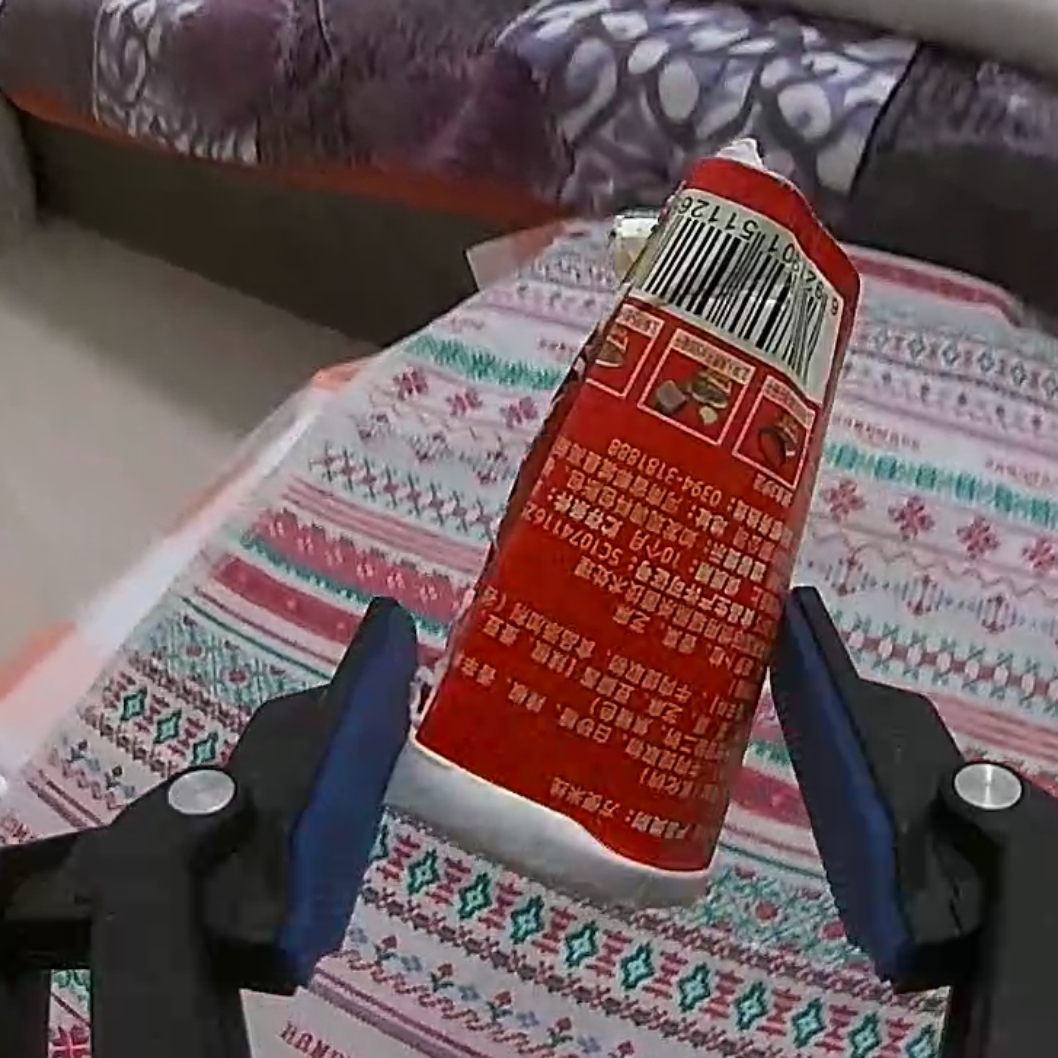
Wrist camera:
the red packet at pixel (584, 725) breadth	3.4 cm.
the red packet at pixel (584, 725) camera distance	9.4 cm.
